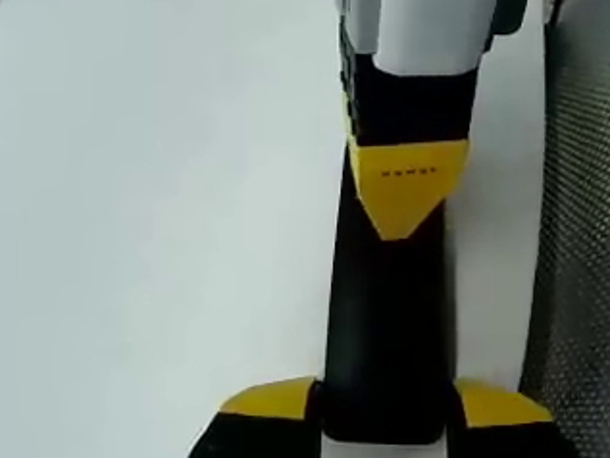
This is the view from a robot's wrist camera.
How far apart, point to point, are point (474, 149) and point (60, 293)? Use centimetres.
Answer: about 20.2 centimetres
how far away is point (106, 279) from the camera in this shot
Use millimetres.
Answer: about 167 millimetres
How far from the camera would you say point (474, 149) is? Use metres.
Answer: about 0.159 metres
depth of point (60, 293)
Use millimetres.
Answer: about 170 millimetres
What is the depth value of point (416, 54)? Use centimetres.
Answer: about 6.6 centimetres
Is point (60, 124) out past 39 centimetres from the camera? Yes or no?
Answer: no
